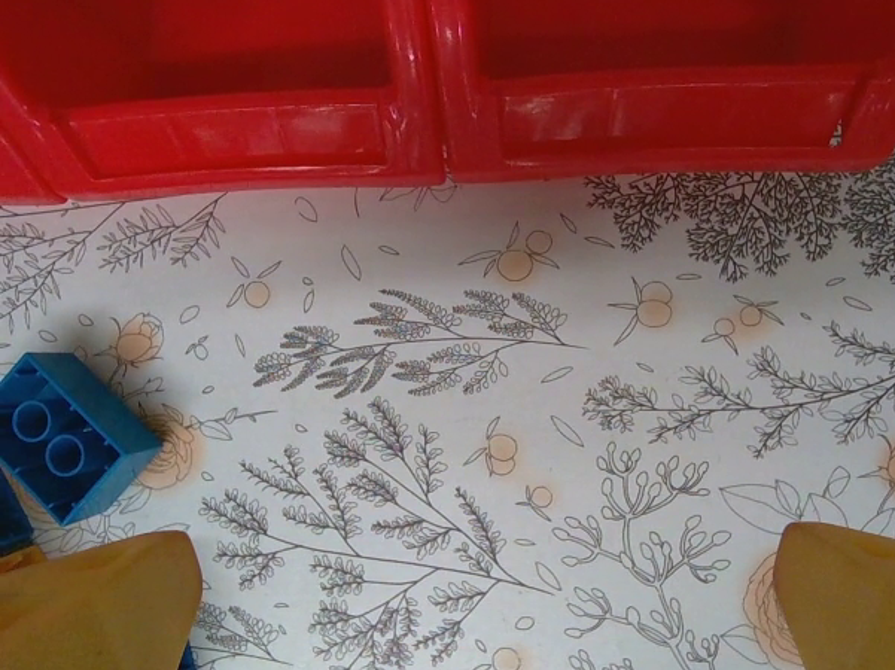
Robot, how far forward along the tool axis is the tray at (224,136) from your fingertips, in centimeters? about 10.2 cm
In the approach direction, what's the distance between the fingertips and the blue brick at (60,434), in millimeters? about 86 mm
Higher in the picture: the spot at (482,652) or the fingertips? the fingertips
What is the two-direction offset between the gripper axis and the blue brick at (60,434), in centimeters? 13.6 cm to the left; 3.5 cm down
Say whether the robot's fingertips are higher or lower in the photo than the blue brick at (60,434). lower
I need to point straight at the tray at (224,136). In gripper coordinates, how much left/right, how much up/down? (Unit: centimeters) 7.2 cm to the left; 5.4 cm up
